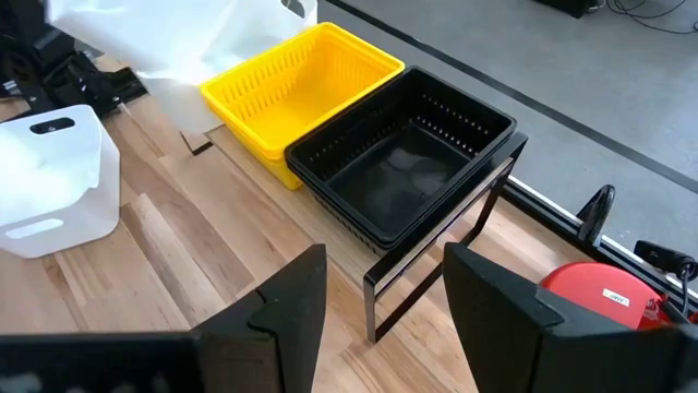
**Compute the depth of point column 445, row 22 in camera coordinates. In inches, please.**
92.7

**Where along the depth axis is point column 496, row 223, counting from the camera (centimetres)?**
46.9

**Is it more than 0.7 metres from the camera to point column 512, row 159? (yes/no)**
No

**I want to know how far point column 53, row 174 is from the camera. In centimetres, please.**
54.0

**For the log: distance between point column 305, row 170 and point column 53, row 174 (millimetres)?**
512

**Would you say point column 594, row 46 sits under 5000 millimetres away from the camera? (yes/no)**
Yes

